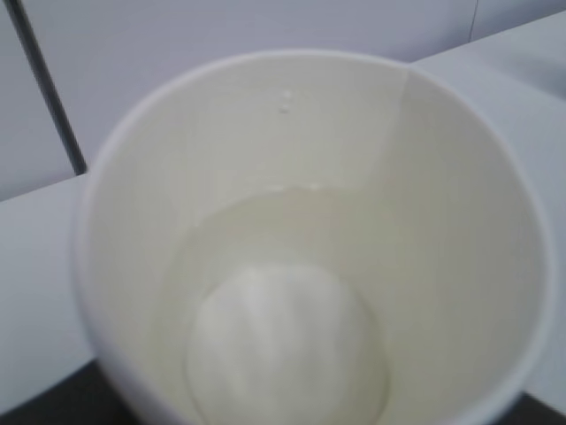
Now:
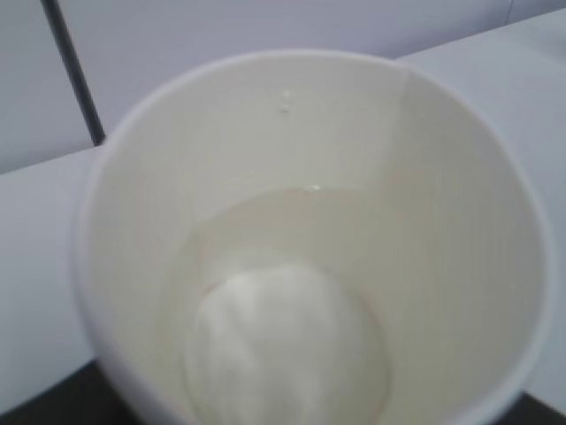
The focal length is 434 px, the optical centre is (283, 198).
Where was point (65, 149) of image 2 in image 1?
[48, 180]
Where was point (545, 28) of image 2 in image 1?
[503, 45]
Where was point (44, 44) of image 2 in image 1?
[25, 84]
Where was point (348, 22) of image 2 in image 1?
[316, 49]
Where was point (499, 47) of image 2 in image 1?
[459, 66]
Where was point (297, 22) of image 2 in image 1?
[267, 51]
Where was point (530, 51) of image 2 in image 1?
[488, 69]
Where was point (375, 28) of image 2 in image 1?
[342, 53]
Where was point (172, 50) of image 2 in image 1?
[149, 83]
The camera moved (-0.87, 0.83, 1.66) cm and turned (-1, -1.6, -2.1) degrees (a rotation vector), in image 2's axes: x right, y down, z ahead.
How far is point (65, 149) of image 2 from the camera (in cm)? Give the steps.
In image 1: (48, 180)
Lens distortion: small
Without the rotation = (48, 180) rotated by (1, 1.6, 2.1) degrees = (64, 164)
Shift in y = 164 - 149 = 15 px
Pixels from centre = 164 - 198 = -34 px
Depth = (focal length · move down - pixels from centre · move ahead) / shift = (434 · 0.83 - (-34) · 1.66) / 15 = (360.22 - (-56.44)) / 15 = 416.66 / 15 = 27.8 cm
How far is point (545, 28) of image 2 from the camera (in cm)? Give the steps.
In image 1: (503, 45)
Lens distortion: small
Without the rotation = (503, 45) rotated by (1, 1.6, 2.1) degrees = (526, 43)
Shift in x = 526 - 545 = -19 px
Pixels from centre = 526 - 283 = 243 px
Depth = (focal length · move right - pixels from centre · move ahead) / shift = (434 · (-0.87) - 243 · 1.66) / (-19) = (-377.58 - 403.38) / (-19) = -780.96 / (-19) = 41.1 cm
